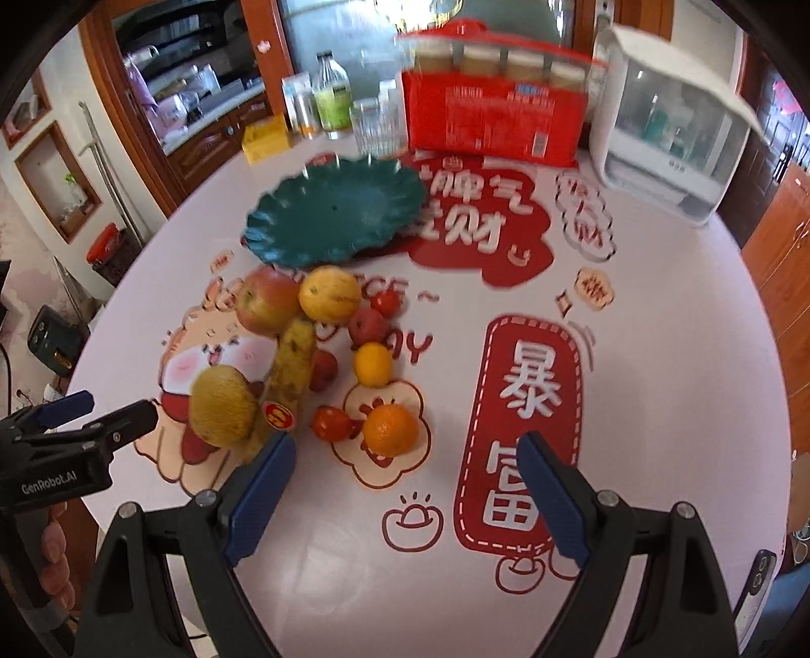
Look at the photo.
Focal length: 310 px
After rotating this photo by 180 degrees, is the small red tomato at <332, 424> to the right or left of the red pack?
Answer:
right
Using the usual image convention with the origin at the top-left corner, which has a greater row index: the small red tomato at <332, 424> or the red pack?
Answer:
the small red tomato
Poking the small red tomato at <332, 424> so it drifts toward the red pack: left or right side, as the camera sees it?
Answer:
left
